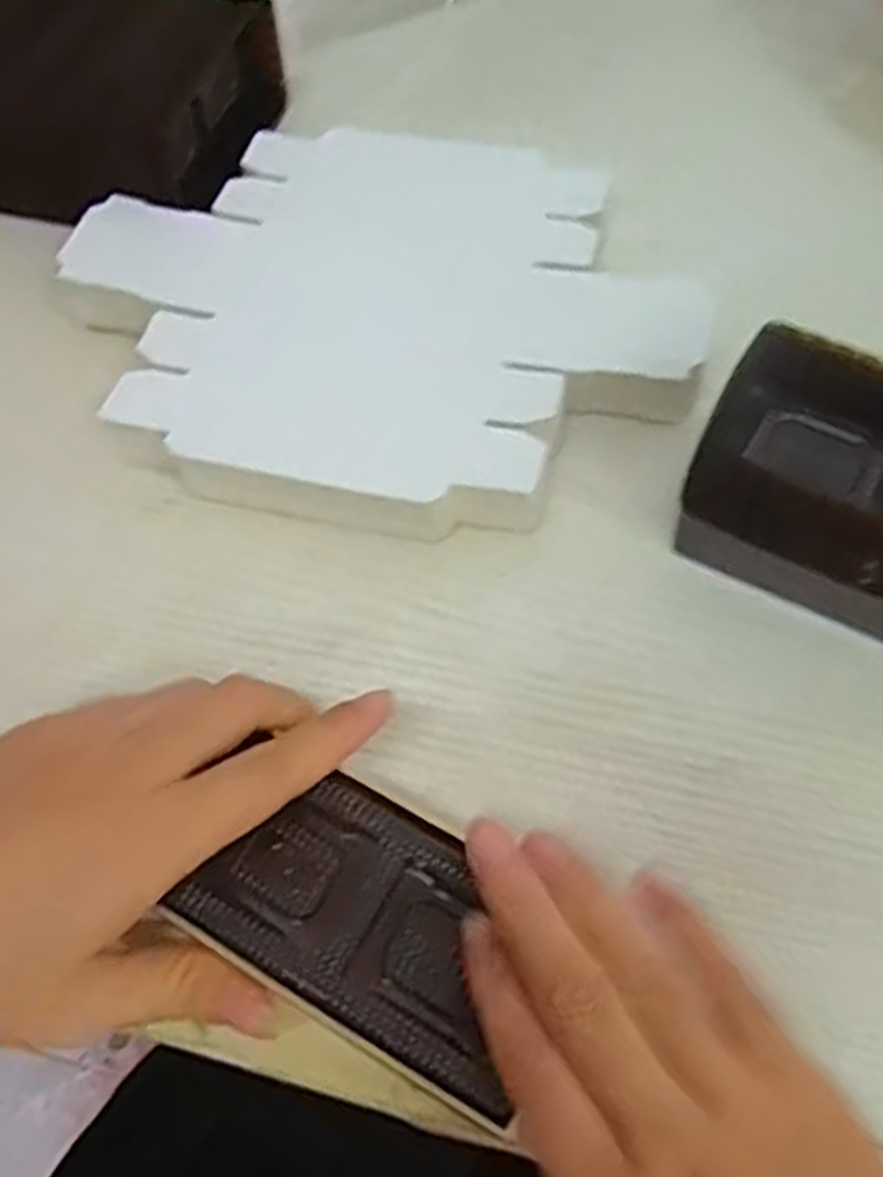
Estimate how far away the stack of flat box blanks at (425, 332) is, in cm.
37.9
